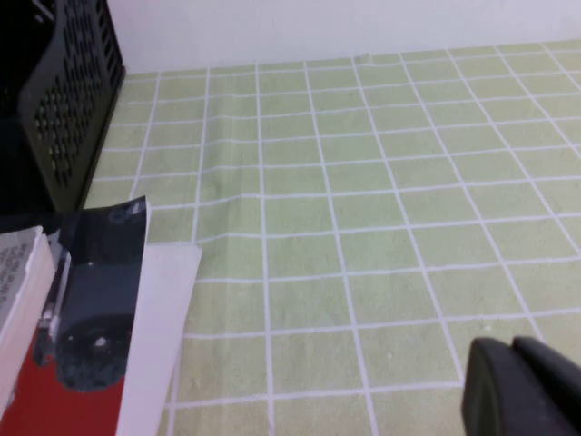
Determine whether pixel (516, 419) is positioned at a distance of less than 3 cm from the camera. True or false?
false
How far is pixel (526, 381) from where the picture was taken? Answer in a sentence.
Looking through the camera, pixel (526, 381) is about 9.3 cm away.
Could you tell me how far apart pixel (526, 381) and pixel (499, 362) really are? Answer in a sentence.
A straight line from pixel (526, 381) to pixel (499, 362) would be 0.7 cm long.
